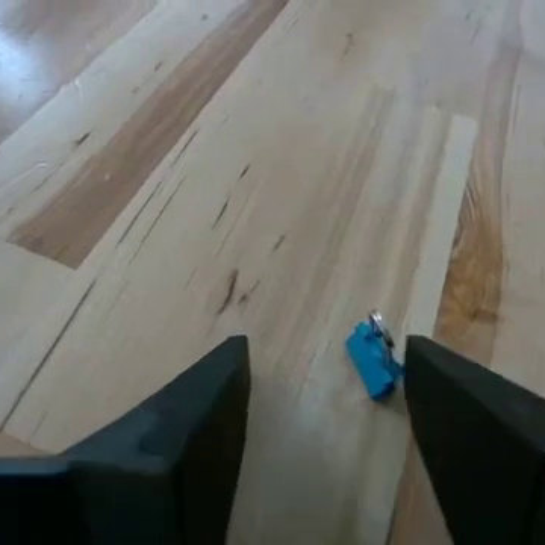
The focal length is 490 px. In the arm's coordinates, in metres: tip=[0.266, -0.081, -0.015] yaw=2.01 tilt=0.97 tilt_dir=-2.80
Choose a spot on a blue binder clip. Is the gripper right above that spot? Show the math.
Blue binder clip: pixel (370, 345)
Spot straight below the gripper: (320, 389)
Gap right in the picture ≈ 0.011 m
Gap up in the picture ≈ 0.008 m
Picture right, in the arm's axes = (cos(yaw), sin(yaw)) = (cos(2.01), sin(2.01)) = (-0.425, 0.905)
Picture up, in the arm's axes = (-sin(yaw), cos(yaw)) = (-0.905, -0.425)
Move = gap right · picture right + gap up · picture up = 0.011 · (-0.425, 0.905) + 0.008 · (-0.905, -0.425) = (-0.012, 0.007) m
Target = tip + move = (0.266, -0.081) + (-0.012, 0.007) = (0.254, -0.074) m
Length of the move = √((-0.012)² + 0.007²) = 0.014 m
Lined up (within 0.02 m)? 0.014 < 0.02, so yes
